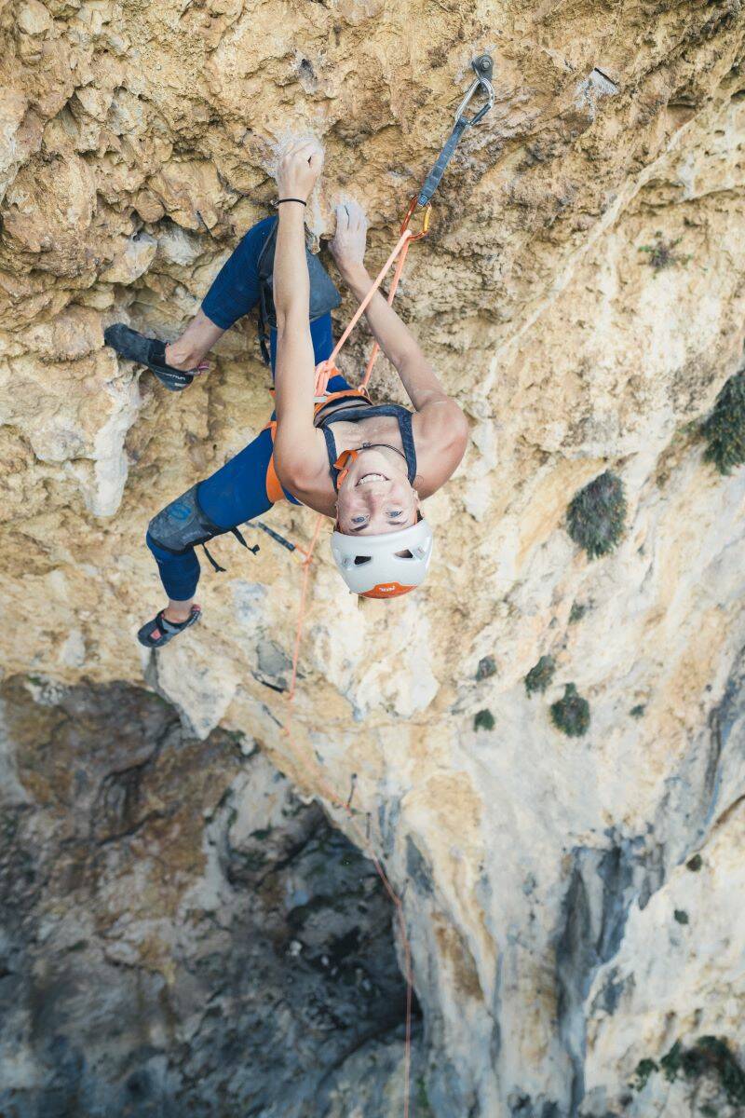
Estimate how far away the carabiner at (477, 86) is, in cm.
313.1
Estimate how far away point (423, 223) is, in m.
3.542
